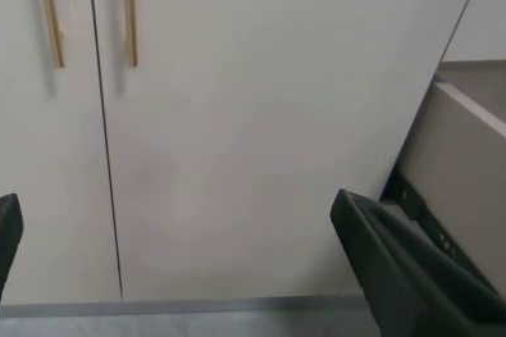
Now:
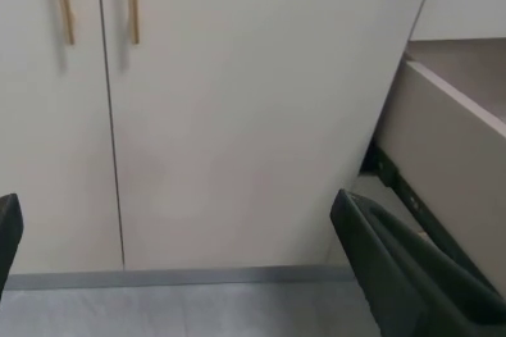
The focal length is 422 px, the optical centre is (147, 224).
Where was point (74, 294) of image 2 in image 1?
[69, 322]
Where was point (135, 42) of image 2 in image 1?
[133, 65]
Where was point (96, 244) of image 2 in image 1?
[92, 274]
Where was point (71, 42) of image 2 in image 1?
[60, 63]
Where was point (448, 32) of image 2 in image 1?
[486, 51]
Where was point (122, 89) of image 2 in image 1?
[119, 113]
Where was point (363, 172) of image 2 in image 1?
[384, 199]
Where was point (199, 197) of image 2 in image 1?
[203, 227]
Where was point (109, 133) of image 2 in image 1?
[105, 161]
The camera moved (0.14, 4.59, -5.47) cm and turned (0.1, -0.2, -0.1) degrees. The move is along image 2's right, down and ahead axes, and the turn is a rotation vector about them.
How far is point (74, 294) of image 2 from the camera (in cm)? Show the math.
Same point in image 1: (69, 322)
Lens distortion: small
Corrected for the turn = (69, 322) rotated by (-0.1, 0.2, 0.1) degrees = (70, 323)
Parallax in y = 323 - 294 = 29 px
Pixels from centre = 323 - 224 = 99 px
Depth = (focal length · move down - pixels from centre · move ahead) / parallax = (422 · 4.59 - 99 · (-5.47)) / 29 = (1936.98 - (-541.53)) / 29 = 2478.51 / 29 = 85.5 cm
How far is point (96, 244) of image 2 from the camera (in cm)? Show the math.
Same point in image 1: (92, 274)
Lens distortion: small
Corrected for the turn = (92, 274) rotated by (-0.1, 0.2, 0.1) degrees = (93, 275)
Parallax in y = 275 - 244 = 31 px
Pixels from centre = 275 - 224 = 51 px
Depth = (focal length · move down - pixels from centre · move ahead) / parallax = (422 · 4.59 - 51 · (-5.47)) / 31 = (1936.98 - (-278.97)) / 31 = 2215.95 / 31 = 71.5 cm
